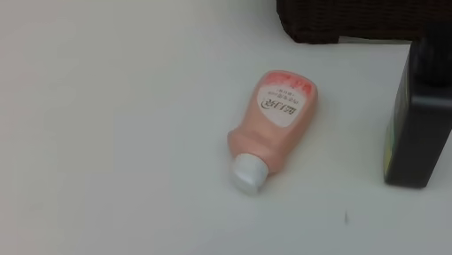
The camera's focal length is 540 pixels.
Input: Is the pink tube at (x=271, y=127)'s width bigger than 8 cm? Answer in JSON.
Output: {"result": false}
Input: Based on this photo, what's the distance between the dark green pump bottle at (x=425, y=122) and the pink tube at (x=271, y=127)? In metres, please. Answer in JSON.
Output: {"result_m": 0.125}
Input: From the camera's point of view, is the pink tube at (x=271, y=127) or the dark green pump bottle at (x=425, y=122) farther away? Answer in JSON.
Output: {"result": "pink tube"}
